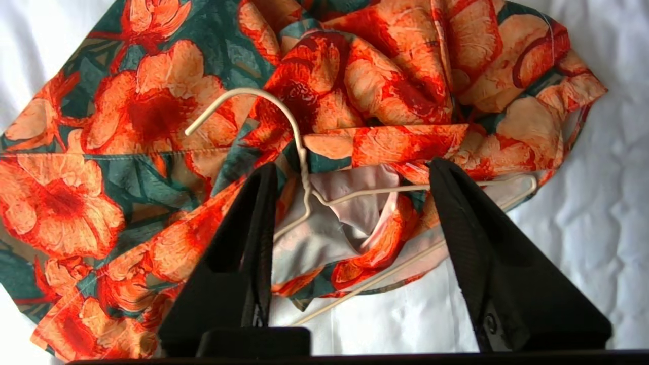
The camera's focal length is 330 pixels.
depth at the shirt at (151, 112) - 22cm
sensor-to-spot at pixel (574, 50) distance - 31cm
the spot at pixel (574, 50) to the shirt at (151, 112) dist - 38cm
the spot at pixel (140, 326) distance to camera - 24cm
